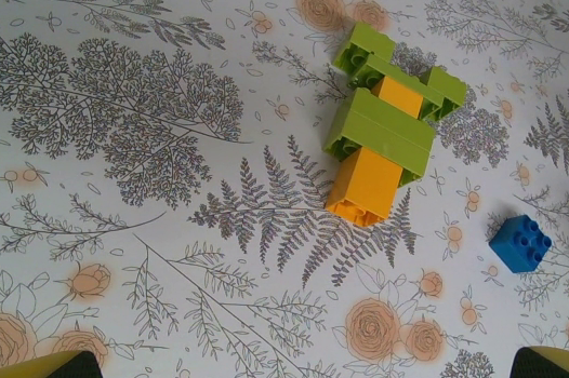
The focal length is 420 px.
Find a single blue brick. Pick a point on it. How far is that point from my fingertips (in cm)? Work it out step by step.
Where the fingertips would meet: at (304, 368), depth ~ 9.4 cm
Single blue brick: at (520, 244), depth ~ 30.8 cm
Ahead = object depth - fingertip depth = 30.8 - 9.4 = 21.4 cm
Right of the fingertips ~ 16.3 cm
Down from the fingertips ~ -1.2 cm
Straight-line distance = sqrt(ahead**2 + right**2 + down**2) = sqrt(21.4**2 + 16.3**2 + (-1.2)**2) = 26.9 cm
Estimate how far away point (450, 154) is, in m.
0.331
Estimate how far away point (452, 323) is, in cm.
30.0
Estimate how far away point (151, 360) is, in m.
0.232
